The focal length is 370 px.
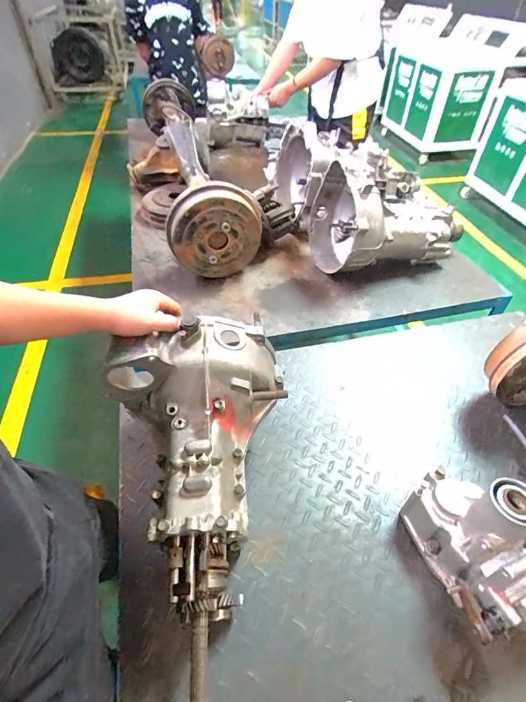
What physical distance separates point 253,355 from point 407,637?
46.8 cm

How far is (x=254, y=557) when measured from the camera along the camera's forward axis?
0.597 metres

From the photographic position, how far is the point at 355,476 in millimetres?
699

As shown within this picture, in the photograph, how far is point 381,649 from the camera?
51.9 cm

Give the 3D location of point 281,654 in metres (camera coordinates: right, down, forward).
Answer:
(0.026, 0.424, 0.512)

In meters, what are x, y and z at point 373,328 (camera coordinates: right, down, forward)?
(0.307, -0.061, 1.020)

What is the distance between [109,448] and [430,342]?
54.21 inches

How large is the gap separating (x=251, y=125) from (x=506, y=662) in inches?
86.55

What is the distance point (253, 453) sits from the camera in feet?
2.359

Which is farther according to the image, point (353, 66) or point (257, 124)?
point (257, 124)

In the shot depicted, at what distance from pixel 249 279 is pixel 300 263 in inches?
7.56

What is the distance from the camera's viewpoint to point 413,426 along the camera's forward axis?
0.774 meters

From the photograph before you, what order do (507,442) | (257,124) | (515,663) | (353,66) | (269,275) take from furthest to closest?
(257,124) → (353,66) → (269,275) → (507,442) → (515,663)

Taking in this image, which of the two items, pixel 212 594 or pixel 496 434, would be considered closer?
pixel 212 594

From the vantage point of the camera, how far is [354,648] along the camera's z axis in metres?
0.521

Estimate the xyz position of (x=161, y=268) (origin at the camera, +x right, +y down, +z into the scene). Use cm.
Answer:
(-32.8, -26.6, 118.4)

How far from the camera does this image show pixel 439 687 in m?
0.492

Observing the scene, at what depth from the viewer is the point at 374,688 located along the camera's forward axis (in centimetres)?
48.9

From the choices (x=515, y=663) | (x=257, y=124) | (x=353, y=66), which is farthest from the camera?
(x=257, y=124)

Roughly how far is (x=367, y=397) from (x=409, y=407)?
9.1cm

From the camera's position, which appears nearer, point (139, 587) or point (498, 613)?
point (498, 613)

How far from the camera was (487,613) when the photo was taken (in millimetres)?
489

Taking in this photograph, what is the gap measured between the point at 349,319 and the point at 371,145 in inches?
28.06
